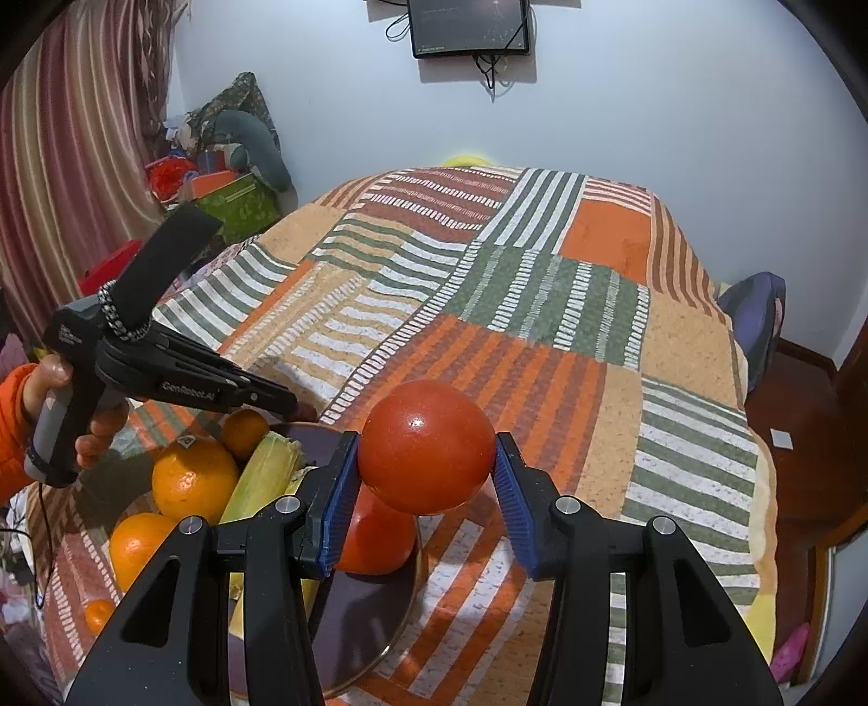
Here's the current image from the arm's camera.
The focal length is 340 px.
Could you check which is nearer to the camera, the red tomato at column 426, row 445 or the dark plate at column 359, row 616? The red tomato
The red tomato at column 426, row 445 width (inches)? 1.7 inches
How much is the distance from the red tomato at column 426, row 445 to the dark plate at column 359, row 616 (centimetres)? 11.3 centimetres
